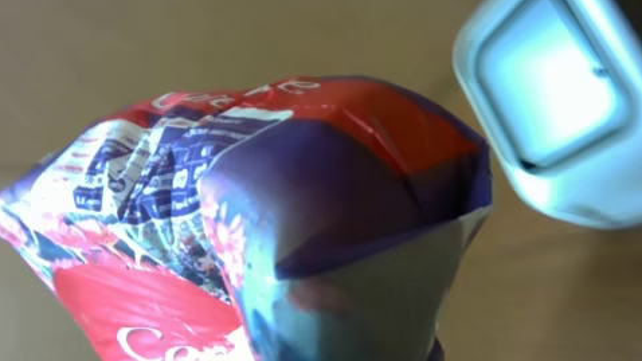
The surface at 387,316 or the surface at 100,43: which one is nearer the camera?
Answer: the surface at 387,316
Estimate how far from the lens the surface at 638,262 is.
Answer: 23.5 cm
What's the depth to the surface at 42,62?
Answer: 38.8 cm
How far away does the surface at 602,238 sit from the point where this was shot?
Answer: 25.9 cm
